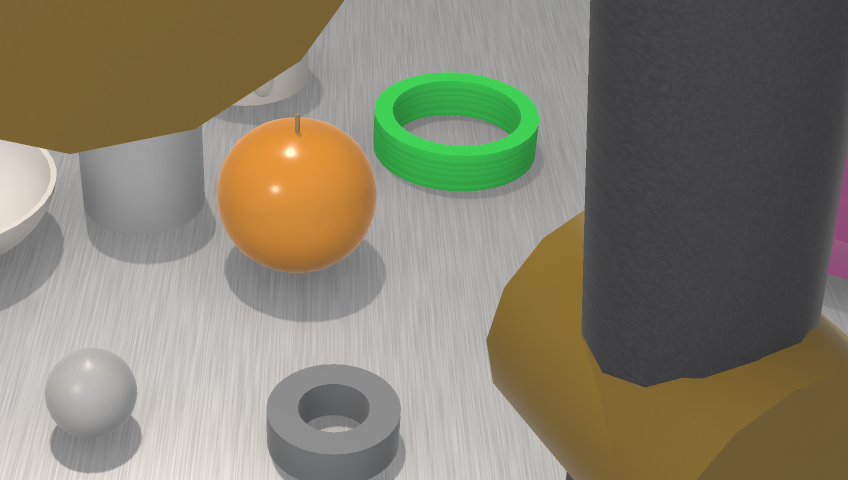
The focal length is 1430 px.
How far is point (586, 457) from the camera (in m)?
0.447
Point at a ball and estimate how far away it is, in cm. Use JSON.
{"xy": [91, 392], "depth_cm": 61.5}
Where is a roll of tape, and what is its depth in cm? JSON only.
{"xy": [452, 160], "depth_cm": 80.8}
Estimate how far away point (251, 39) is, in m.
0.238
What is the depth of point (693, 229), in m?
0.388
